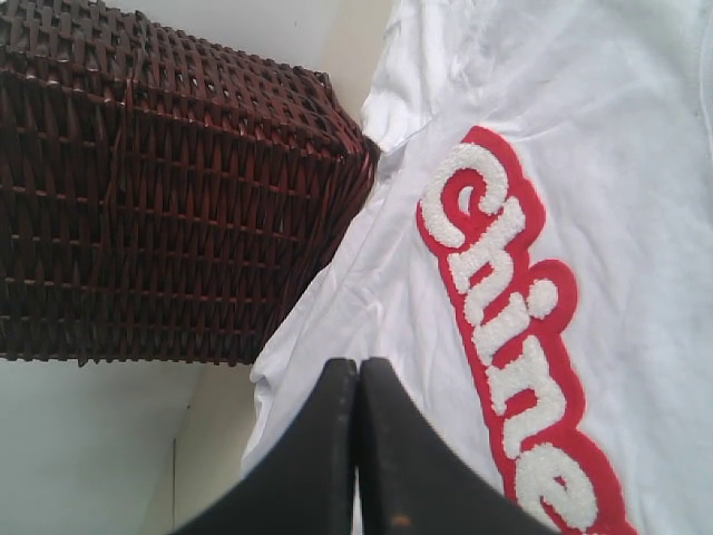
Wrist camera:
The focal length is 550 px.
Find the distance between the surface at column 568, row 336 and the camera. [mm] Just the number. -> 259
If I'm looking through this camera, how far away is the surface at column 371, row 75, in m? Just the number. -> 0.515
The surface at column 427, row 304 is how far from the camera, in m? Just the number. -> 0.362
